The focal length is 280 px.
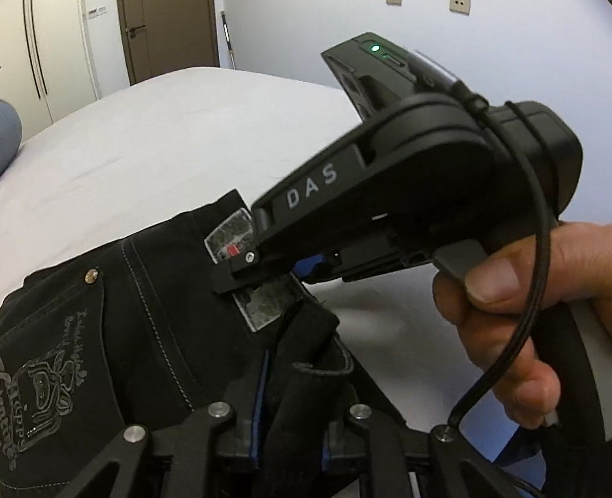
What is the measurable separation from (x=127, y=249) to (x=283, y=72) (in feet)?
7.571

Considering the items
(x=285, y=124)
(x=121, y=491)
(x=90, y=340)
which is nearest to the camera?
(x=121, y=491)

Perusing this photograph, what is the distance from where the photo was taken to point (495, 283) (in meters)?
0.083

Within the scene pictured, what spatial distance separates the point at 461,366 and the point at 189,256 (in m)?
0.206

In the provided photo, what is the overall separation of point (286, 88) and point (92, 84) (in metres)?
2.545

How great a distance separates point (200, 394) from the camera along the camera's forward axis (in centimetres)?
13.6

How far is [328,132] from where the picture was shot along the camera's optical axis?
39.4cm

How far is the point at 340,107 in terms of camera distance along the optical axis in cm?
48.3

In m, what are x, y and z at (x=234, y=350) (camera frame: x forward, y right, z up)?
(0.155, -0.042, -0.059)

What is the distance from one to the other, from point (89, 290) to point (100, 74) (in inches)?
115.88

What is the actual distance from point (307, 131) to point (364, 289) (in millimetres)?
283

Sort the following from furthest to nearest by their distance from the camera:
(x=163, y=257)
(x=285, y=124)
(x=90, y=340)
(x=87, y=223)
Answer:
(x=285, y=124) > (x=87, y=223) > (x=163, y=257) > (x=90, y=340)

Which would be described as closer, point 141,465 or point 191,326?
point 141,465

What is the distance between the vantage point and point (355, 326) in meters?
0.186

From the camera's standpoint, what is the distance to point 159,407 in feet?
0.423

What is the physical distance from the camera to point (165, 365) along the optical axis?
144 mm

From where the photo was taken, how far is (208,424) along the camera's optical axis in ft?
0.222

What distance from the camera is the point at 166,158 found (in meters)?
0.357

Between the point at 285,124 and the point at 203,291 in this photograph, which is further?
the point at 285,124

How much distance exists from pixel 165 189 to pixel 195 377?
0.780ft

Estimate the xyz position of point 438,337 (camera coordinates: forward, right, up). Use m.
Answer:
(0.180, 0.096, -0.060)

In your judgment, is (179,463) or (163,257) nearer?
(179,463)

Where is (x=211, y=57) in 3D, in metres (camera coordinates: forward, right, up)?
(2.463, -0.972, 2.132)
